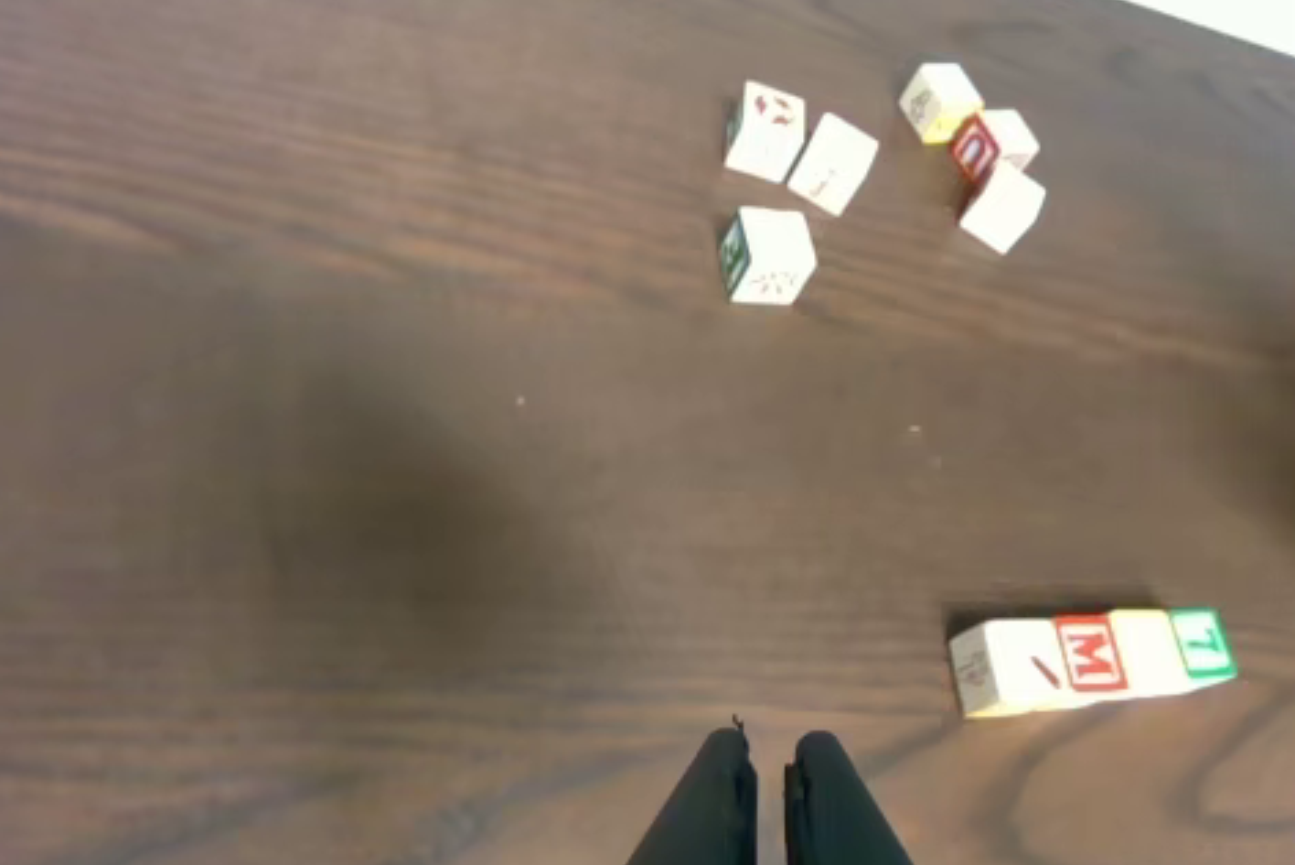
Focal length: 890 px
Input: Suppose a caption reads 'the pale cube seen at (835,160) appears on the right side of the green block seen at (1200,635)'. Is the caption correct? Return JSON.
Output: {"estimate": "no"}
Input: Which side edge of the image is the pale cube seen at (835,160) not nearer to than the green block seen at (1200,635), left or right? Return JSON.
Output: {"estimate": "right"}
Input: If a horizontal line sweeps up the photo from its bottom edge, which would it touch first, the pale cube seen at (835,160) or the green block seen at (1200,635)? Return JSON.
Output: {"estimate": "the green block"}
